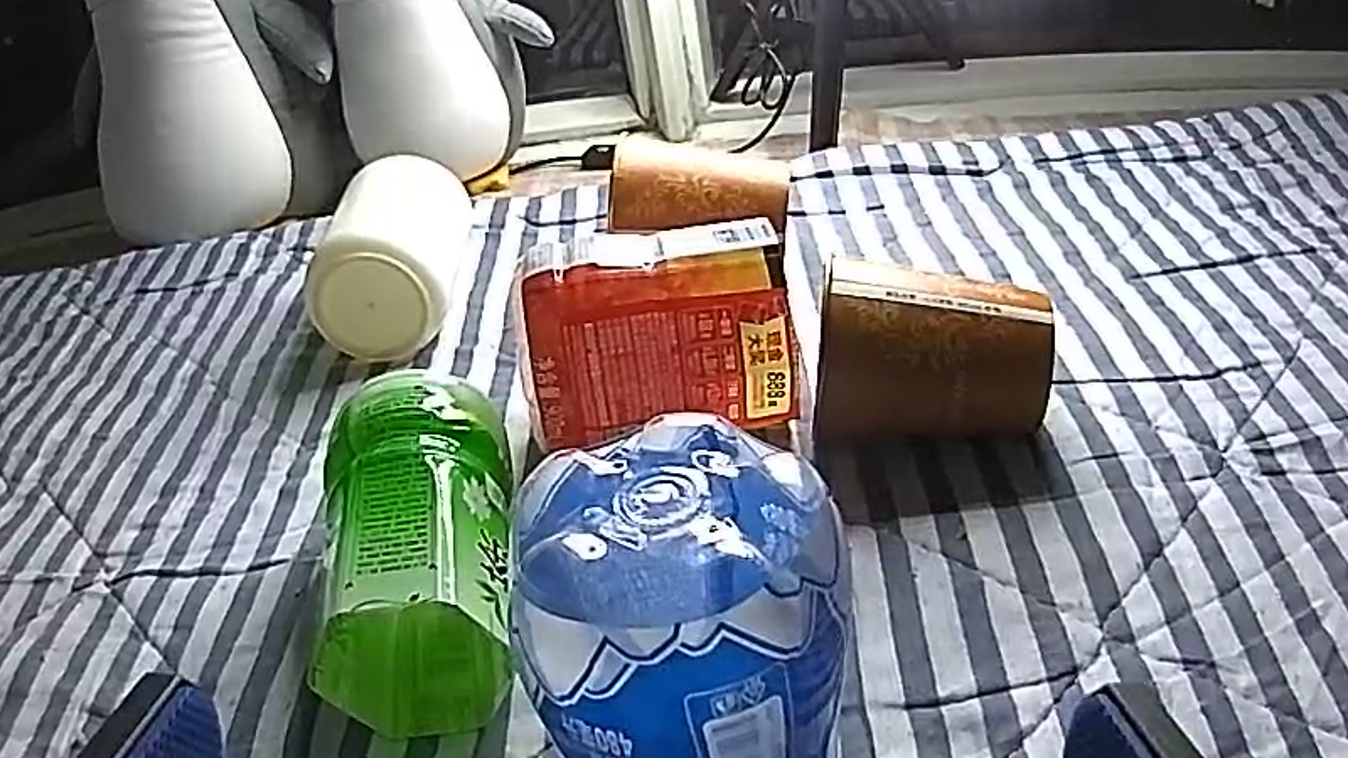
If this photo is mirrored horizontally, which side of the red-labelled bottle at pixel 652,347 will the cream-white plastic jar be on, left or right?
right
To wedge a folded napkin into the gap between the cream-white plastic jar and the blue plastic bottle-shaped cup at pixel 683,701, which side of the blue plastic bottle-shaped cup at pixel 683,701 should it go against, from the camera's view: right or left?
left
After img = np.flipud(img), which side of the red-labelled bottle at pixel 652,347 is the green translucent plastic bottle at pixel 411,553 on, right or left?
left
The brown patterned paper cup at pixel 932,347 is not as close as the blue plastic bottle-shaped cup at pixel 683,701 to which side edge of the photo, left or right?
left
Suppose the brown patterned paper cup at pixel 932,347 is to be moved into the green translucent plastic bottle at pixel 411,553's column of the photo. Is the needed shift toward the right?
no
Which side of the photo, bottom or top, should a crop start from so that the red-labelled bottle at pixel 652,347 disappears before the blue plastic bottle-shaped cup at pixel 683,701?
top
